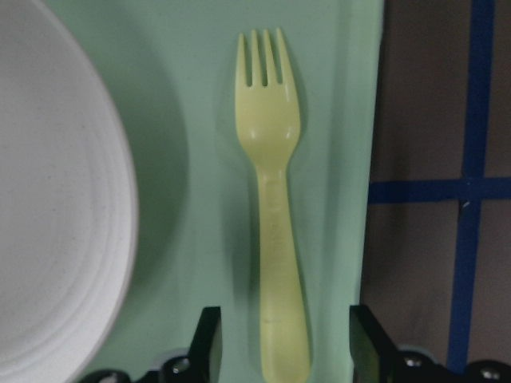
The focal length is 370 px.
> Measure the gap from the fingertips to the plate seen at column 68, row 191. No need to be exact.
11 centimetres
> Please check if the fingers are aligned to the fork within 5 centimetres. Write 1 for yes and 0 for no.
0
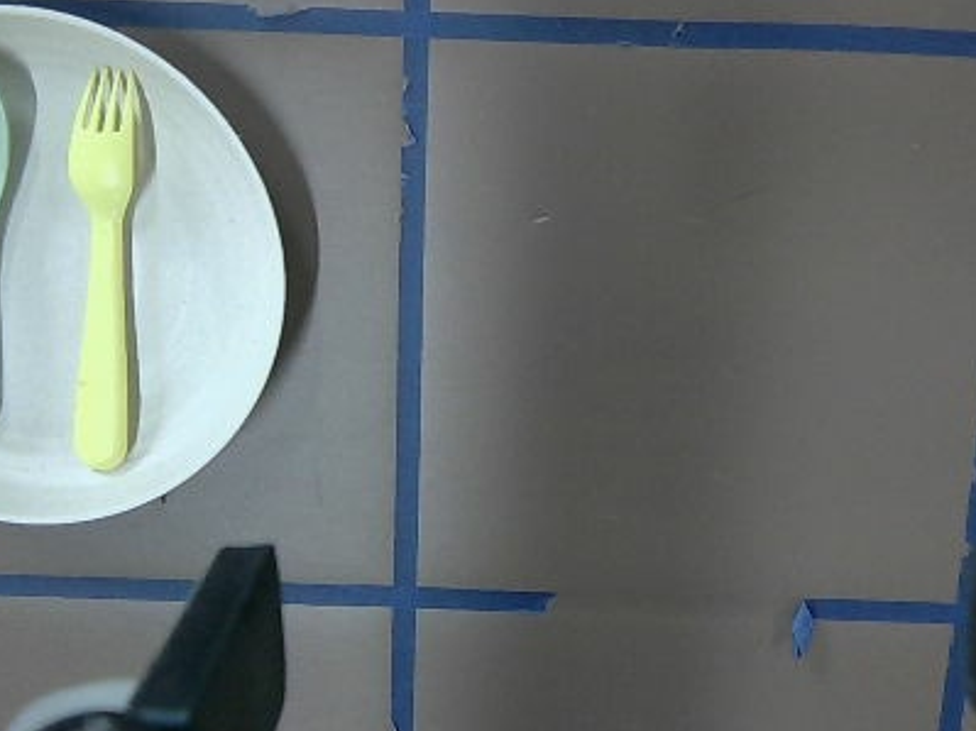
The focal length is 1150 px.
> Measure the gap from the fingertips to the fork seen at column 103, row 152. No need to be exact.
33 centimetres
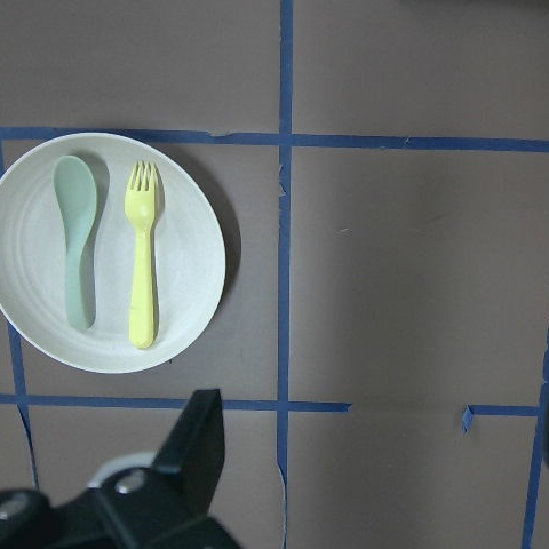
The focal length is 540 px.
> Measure the gap from the fingertips to the plate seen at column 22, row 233. No need to be exact.
40 centimetres
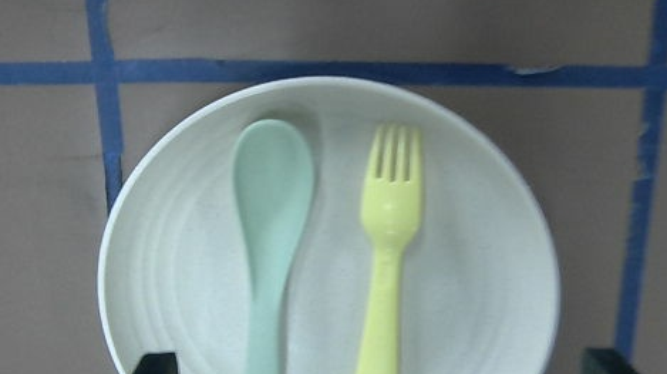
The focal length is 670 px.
> Measure the gap from the fingertips to the fork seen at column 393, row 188. No need to be exact.
13 centimetres
